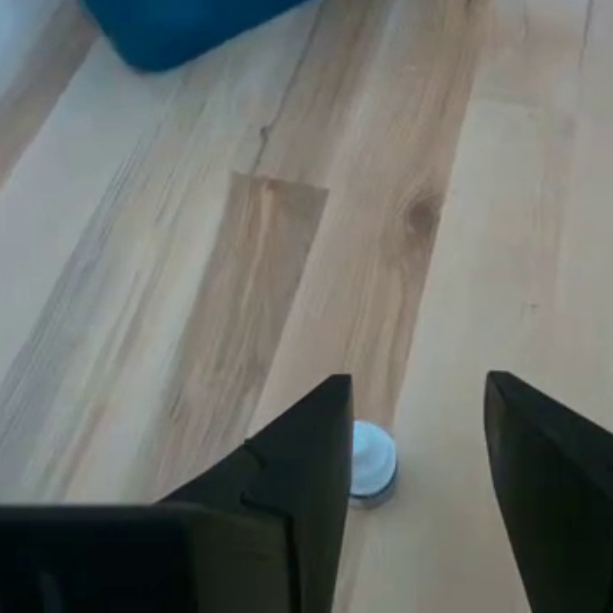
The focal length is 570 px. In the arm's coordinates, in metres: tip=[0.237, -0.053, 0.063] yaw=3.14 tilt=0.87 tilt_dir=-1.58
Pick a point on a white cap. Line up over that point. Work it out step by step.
White cap: at (373, 445)
Going straight down, the gripper lands at: (403, 484)
Offset right in the picture ≈ -0.010 m
Offset up in the picture ≈ 0.004 m
Picture right, in the arm's axes = (cos(yaw), sin(yaw)) = (cos(3.14), sin(3.14)) = (-1.000, 0.002)
Picture up, in the arm's axes = (-sin(yaw), cos(yaw)) = (-0.002, -1.000)
Move = offset right · picture right + offset up · picture up = -0.010 · (-1.000, 0.002) + 0.004 · (-0.002, -1.000) = (0.010, -0.004) m
New position = tip + move = (0.237, -0.053) + (0.010, -0.004) = (0.247, -0.057) m
Distance to move = √(0.010² + (-0.004)²) = 0.011 m
Lined up already (within 0.02 m)? 0.011 < 0.02, so yes
